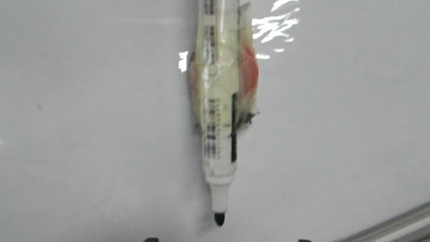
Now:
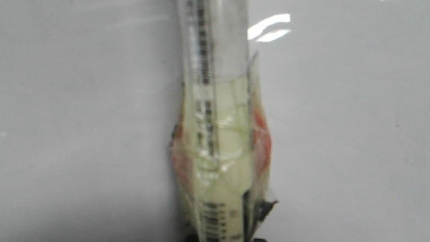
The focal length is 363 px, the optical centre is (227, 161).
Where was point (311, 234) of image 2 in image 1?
[299, 151]
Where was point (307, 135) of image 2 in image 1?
[296, 74]
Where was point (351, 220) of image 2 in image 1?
[329, 142]
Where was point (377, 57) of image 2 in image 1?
[345, 17]
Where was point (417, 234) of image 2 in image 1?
[380, 156]
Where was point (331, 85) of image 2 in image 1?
[313, 37]
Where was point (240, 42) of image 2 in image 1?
out of view
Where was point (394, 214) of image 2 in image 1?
[362, 139]
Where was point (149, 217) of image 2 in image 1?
[184, 130]
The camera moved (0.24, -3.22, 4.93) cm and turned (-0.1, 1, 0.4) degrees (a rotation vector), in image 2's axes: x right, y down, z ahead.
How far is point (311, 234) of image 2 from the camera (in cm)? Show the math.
Match in image 1: (299, 151)
Lens distortion: small
Without the rotation = (299, 151) rotated by (0.1, -1, -0.4) degrees = (292, 150)
Shift in y = 150 - 234 = -84 px
Pixels from centre = 150 - 161 = -11 px
Depth = (focal length * move down - pixels from centre * move ahead) / shift = (363 * (-3.22) - (-11) * 4.93) / (-84) = (-1168.86 - (-54.23)) / (-84) = -1114.63 / (-84) = 13.3 cm
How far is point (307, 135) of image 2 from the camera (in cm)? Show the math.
Match in image 1: (296, 74)
Lens distortion: small
Without the rotation = (296, 74) rotated by (0.1, -1, -0.4) degrees = (289, 73)
Shift in y = 73 - 135 = -62 px
Pixels from centre = 73 - 161 = -88 px
Depth = (focal length * move down - pixels from centre * move ahead) / shift = (363 * (-3.22) - (-88) * 4.93) / (-62) = (-1168.86 - (-433.84)) / (-62) = -735.02 / (-62) = 11.9 cm
